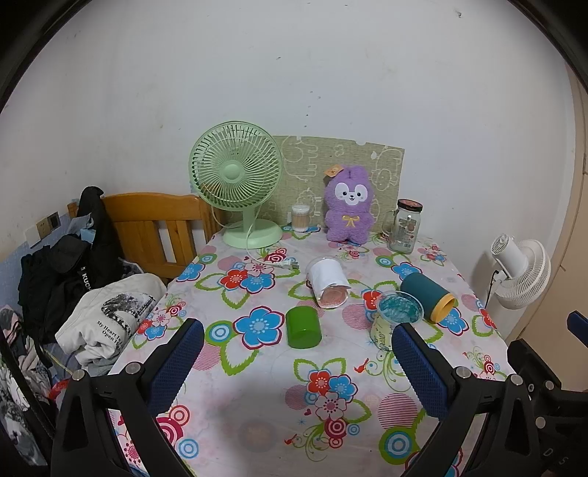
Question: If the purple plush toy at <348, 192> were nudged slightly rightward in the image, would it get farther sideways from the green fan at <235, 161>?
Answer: yes

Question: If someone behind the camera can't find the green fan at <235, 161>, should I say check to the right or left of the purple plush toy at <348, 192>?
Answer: left

